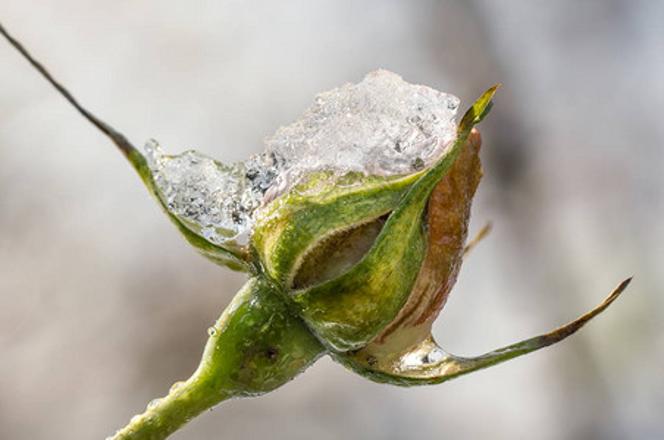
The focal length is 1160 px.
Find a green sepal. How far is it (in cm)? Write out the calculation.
Pixel: (448, 364)
Edges: (337, 361), (628, 285)
Size in pixels = sqrt((628 - 337)^2 + (361 - 285)^2) = 301 px
Real size ≈ 2.1 cm
Distance from the camera = focal length * real size / size in pixels = 1160 * 2.1 / 301 = 8.1 cm
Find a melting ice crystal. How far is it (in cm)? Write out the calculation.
Pixel: (310, 147)
Edges: (166, 206), (457, 100)
Size in pixels = sqrt((457 - 166)^2 + (206 - 100)^2) = 310 px
Real size ≈ 2.2 cm
Distance from the camera = focal length * real size / size in pixels = 1160 * 2.2 / 310 = 8.2 cm
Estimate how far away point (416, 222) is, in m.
0.079
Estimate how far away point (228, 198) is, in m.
0.083
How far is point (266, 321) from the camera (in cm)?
8.2
